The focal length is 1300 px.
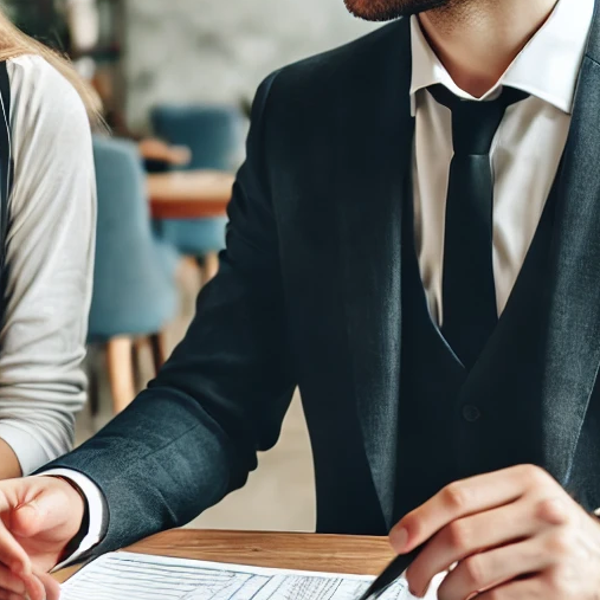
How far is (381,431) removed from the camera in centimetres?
136

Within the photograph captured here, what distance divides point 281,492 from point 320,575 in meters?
2.83

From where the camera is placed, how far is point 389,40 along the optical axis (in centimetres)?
148

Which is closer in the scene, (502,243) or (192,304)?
(502,243)

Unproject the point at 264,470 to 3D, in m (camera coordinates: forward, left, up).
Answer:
(4.16, 0.11, -0.54)

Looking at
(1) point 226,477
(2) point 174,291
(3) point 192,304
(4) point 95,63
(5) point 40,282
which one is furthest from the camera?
(4) point 95,63

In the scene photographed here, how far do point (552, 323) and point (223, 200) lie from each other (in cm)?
319

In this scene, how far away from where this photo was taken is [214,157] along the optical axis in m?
7.03

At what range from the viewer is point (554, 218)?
1.30 meters

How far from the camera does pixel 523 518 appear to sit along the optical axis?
3.09ft

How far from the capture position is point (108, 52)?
8.17 m

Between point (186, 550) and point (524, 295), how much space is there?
1.42 feet

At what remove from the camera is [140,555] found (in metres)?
1.12

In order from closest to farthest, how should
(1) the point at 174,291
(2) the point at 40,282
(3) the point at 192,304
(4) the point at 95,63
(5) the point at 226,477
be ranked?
(5) the point at 226,477 → (2) the point at 40,282 → (1) the point at 174,291 → (3) the point at 192,304 → (4) the point at 95,63

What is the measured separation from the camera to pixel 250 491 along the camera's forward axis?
12.7 ft

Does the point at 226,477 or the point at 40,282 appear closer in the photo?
the point at 226,477

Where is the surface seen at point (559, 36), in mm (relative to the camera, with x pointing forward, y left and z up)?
(1370, -272, 278)

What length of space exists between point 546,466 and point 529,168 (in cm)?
31

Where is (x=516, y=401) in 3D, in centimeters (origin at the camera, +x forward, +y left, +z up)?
(133, -22, -10)

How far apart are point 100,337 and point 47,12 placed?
15.0ft

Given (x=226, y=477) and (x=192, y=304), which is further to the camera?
(x=192, y=304)

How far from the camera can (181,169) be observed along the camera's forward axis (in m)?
7.14

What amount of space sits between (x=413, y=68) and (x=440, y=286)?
251 mm
